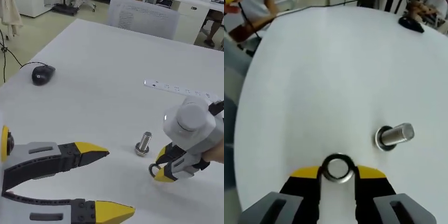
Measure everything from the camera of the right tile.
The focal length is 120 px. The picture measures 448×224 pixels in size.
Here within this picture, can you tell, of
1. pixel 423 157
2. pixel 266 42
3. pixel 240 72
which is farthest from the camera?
pixel 266 42

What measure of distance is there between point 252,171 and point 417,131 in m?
0.28

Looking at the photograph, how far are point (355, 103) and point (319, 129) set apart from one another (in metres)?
0.07

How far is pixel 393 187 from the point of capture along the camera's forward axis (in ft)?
0.46

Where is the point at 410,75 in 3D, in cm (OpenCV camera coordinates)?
(15.3, -7.6, 20.7)

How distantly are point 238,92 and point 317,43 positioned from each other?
7.85 inches

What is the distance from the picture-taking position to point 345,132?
0.547 ft

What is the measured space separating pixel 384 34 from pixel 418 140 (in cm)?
26.4

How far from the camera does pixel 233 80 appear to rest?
18.5 centimetres

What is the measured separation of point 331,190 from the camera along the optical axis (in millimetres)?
140

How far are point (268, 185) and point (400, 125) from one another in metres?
0.19

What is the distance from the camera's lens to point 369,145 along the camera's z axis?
6.37 inches

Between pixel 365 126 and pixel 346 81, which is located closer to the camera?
pixel 365 126

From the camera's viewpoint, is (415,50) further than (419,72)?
Yes

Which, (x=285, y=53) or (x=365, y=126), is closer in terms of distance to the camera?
(x=365, y=126)

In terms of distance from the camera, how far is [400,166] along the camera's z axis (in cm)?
15.2

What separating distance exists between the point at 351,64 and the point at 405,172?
20.4 centimetres

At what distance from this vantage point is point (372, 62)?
0.691ft

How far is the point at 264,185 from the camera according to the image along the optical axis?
0.443ft

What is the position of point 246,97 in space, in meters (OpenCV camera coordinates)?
(-0.167, -0.028, 0.180)

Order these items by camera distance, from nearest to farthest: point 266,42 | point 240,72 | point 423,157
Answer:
1. point 423,157
2. point 240,72
3. point 266,42

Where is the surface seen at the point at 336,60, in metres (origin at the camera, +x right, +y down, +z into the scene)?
(0.002, -0.094, 0.208)

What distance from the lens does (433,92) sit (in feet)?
0.65
